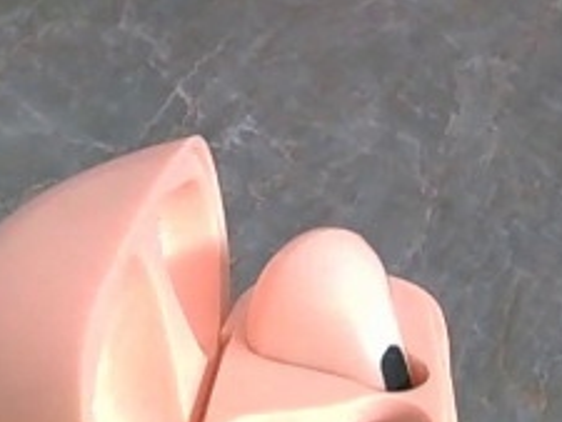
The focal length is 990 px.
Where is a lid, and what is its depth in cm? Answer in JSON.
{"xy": [86, 305], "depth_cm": 6.2}
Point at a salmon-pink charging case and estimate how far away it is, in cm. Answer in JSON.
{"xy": [126, 410], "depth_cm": 7.0}
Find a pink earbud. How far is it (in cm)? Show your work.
Position in the image: (320, 310)
Endpoints: (259, 281), (396, 318)
Size in pixels = √((396 - 259)² + (318 - 281)²) = 142 px
Actual size ≈ 1.2 cm
Distance = focal length × actual size / size in pixels = 990 × 1.2 / 142 = 8.4 cm
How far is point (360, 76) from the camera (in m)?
0.495
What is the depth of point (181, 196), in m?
0.089
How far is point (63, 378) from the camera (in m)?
0.059
